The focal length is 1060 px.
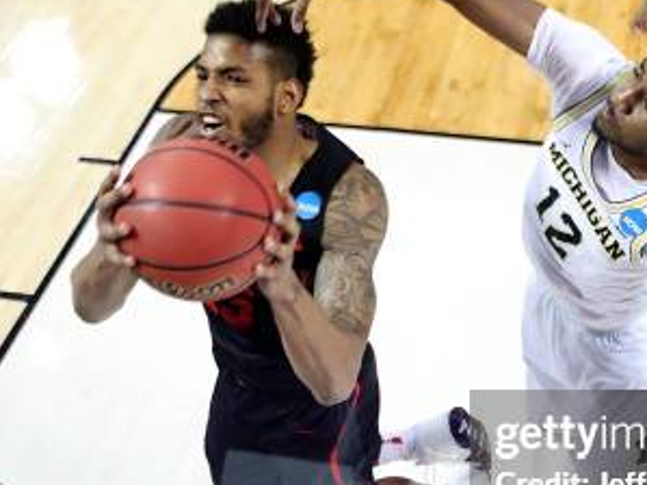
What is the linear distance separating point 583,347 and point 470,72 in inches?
99.4

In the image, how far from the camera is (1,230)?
431 centimetres

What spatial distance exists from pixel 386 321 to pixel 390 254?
0.35 metres

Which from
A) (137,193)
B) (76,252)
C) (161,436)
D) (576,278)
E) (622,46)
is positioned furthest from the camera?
(622,46)

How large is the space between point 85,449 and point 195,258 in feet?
5.42

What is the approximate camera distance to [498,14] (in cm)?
259

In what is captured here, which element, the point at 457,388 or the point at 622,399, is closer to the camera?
the point at 622,399

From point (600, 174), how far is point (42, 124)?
10.4ft

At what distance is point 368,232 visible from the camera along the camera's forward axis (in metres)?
2.30

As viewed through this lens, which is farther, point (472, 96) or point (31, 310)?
point (472, 96)

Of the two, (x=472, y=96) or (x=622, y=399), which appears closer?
(x=622, y=399)

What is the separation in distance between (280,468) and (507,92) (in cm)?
266

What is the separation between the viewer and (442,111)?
4726 mm

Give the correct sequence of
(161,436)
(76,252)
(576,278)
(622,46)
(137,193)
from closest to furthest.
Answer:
(137,193)
(576,278)
(161,436)
(76,252)
(622,46)

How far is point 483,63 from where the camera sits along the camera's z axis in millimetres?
5000

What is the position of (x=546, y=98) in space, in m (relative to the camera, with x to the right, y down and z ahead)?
(0.99, -0.64, 4.73)

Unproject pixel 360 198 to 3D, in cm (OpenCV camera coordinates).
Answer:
(8, -10, 232)

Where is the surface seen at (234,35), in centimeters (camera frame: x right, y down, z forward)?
(-19, -44, 231)

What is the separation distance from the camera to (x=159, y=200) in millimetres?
2043

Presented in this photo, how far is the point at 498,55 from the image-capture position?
5044 mm

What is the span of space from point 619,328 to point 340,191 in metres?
0.81

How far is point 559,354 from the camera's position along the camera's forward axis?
2.71 m

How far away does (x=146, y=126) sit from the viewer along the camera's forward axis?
475 cm
